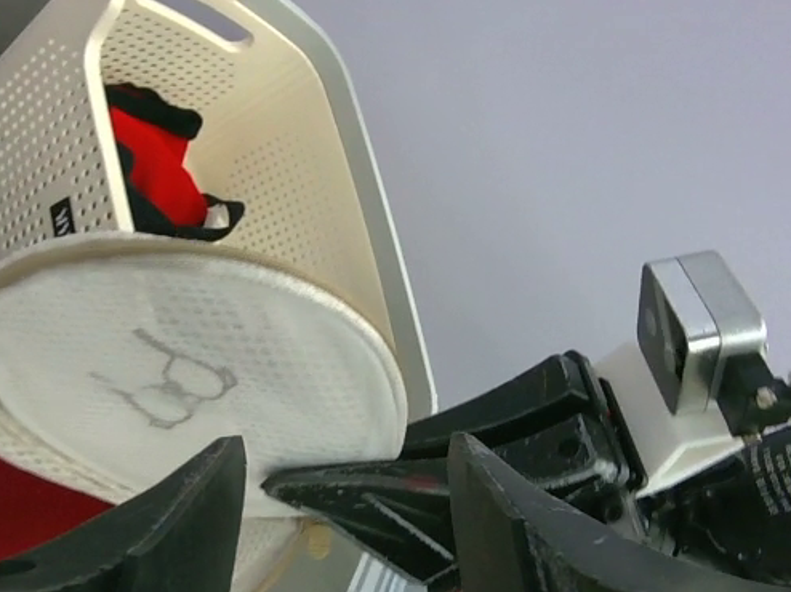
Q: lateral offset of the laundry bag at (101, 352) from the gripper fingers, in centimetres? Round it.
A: Left 8 centimetres.
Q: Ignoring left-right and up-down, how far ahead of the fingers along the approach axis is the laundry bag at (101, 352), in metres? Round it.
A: 0.05 metres.
